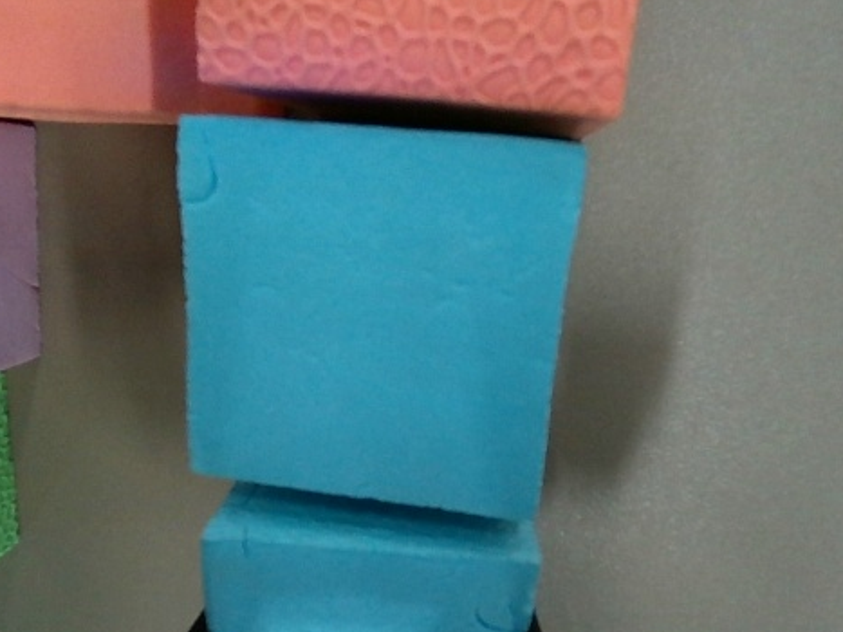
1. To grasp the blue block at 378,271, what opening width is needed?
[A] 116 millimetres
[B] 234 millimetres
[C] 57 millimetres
[C]
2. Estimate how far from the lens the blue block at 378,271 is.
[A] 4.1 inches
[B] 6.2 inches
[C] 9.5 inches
[A]
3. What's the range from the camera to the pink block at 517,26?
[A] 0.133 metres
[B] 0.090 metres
[B]
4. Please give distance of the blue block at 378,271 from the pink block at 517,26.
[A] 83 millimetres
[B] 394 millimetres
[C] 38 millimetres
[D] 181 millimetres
[C]
